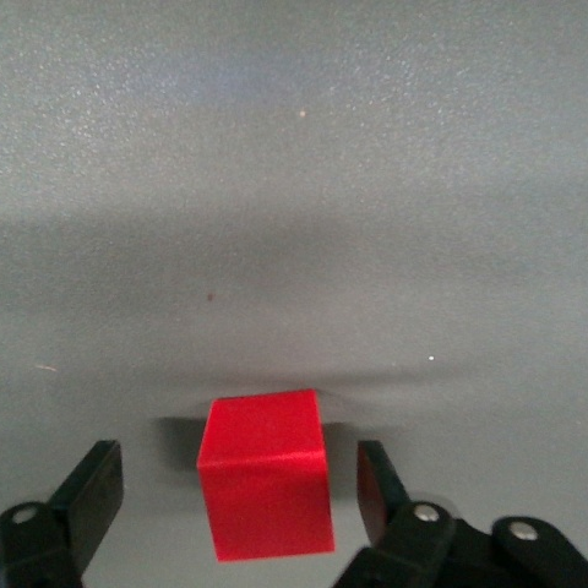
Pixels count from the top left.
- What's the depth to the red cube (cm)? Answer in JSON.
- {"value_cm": 12.6}
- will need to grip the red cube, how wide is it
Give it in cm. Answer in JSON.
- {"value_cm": 3.4}
